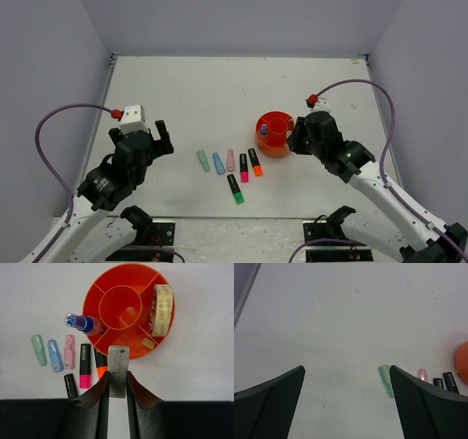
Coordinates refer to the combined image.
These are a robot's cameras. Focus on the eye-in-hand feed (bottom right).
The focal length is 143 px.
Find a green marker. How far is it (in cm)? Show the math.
Location: (386, 379)
Edge pixels: (383, 365), (388, 396)
Span in the image = √((388 − 383)² + (396 − 365)²) = 31 px
True span ≈ 7.9 cm
Distance from the camera = focal length × true span / span in the image = 143 × 7.9 / 31 = 36.4 cm
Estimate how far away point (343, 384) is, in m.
0.361
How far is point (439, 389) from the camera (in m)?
0.084
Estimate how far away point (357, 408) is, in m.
0.349
